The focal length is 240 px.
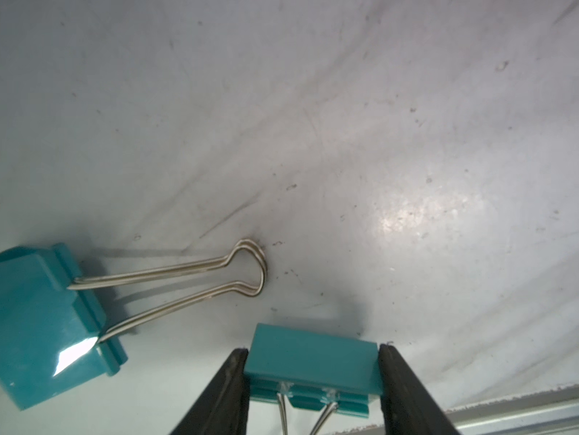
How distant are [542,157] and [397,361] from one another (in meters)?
0.079

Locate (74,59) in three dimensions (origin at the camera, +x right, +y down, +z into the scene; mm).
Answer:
(-62, -43, 76)

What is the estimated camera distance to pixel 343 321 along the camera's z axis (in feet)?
0.332

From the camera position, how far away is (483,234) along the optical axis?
85mm

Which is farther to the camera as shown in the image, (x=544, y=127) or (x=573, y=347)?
(x=573, y=347)

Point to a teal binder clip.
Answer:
[312, 363]

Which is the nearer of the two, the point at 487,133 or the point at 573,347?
the point at 487,133

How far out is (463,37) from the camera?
0.217 feet

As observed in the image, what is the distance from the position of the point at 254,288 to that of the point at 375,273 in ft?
0.156

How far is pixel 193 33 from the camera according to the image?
0.235 ft

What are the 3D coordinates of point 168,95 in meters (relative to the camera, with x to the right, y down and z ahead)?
(-0.036, -0.035, 0.077)

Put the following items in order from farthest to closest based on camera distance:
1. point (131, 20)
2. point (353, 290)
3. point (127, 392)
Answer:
point (127, 392), point (353, 290), point (131, 20)

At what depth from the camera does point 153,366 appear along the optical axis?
0.377 ft

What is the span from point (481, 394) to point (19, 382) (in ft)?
0.625

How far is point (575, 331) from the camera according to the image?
0.096 meters

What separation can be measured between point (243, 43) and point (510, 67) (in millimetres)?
79

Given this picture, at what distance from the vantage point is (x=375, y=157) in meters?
0.079

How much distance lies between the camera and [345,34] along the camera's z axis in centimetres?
6.8
